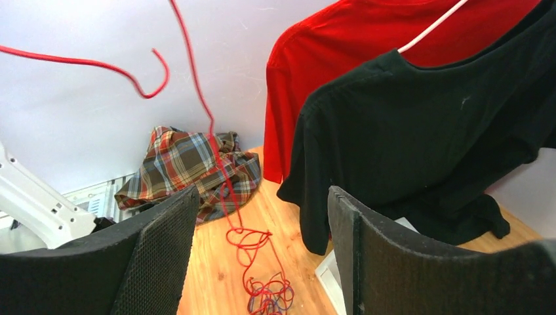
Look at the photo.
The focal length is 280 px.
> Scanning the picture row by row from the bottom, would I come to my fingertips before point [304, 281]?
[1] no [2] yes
[1] no
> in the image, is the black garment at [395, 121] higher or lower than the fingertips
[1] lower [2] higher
[2] higher
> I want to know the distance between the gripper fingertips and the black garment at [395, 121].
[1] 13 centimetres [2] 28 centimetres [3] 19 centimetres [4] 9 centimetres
[2] 28 centimetres
